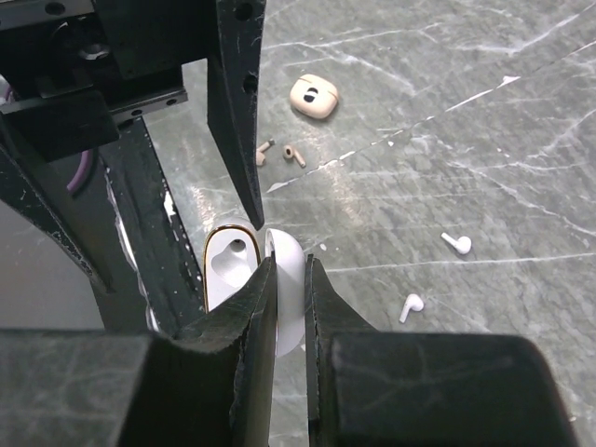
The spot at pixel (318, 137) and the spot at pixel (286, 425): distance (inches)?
12.3 in
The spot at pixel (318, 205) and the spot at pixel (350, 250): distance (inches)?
2.4 in
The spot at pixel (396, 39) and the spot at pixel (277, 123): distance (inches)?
7.2 in
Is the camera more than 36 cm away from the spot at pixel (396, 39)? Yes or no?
yes
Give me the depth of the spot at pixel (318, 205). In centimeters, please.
41.2 cm
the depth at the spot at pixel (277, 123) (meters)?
0.437 m
